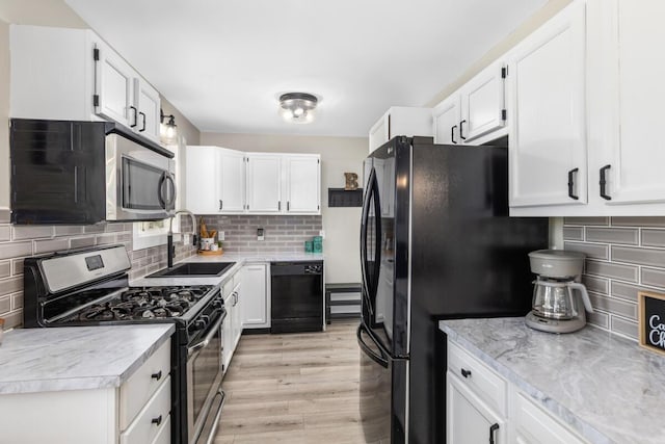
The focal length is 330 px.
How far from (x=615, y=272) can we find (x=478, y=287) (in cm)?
53

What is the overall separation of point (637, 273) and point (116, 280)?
104 inches

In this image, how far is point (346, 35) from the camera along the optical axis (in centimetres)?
202

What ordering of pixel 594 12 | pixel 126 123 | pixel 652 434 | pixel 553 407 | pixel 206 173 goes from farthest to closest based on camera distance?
pixel 206 173 > pixel 126 123 > pixel 594 12 > pixel 553 407 > pixel 652 434

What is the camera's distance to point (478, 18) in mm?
1844

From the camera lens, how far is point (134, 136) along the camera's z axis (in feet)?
5.12

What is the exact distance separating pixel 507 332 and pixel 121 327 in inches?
65.8

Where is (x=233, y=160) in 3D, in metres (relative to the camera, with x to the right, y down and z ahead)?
(-1.19, -0.74, 3.93)

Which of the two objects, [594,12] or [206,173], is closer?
[594,12]

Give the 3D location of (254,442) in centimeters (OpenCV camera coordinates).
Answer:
(-48, 136, 202)

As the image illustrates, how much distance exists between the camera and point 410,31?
1.98 m

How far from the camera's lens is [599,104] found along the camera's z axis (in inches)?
43.3

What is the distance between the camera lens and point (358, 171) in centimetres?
452

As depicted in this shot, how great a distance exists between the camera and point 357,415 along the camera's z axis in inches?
90.5

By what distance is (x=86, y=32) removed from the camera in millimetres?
1397

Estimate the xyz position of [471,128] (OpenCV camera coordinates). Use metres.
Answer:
(0.80, -0.54, 1.89)

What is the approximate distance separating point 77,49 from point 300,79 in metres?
1.57

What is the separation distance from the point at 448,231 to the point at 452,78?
1651 millimetres

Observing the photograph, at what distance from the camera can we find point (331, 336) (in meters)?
3.77

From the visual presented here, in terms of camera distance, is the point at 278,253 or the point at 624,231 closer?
the point at 624,231

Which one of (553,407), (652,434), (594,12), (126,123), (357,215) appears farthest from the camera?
(357,215)

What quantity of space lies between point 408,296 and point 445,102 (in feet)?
4.73
